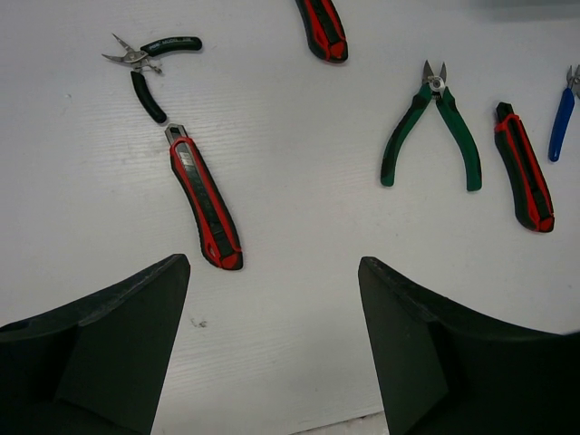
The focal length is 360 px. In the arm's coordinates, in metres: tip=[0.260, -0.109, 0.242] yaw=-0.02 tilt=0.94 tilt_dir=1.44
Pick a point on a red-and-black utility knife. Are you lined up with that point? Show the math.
Red-and-black utility knife: pixel (204, 198)
Spot straight below the gripper: (247, 249)
Gap right in the picture ≈ -0.044 m
Gap up in the picture ≈ 0.050 m
Picture right, in the arm's axes = (cos(yaw), sin(yaw)) = (cos(-0.02), sin(-0.02)) = (1.000, -0.020)
Picture up, in the arm's axes = (-sin(yaw), cos(yaw)) = (0.020, 1.000)
Move = gap right · picture right + gap up · picture up = -0.044 · (1.000, -0.020) + 0.050 · (0.020, 1.000) = (-0.043, 0.051) m
Target = tip + move = (0.260, -0.109) + (-0.043, 0.051) = (0.217, -0.058) m
Distance to move = √((-0.043)² + 0.051²) = 0.067 m
Lined up (within 0.02 m)? 0.067 ≥ 0.02, so no
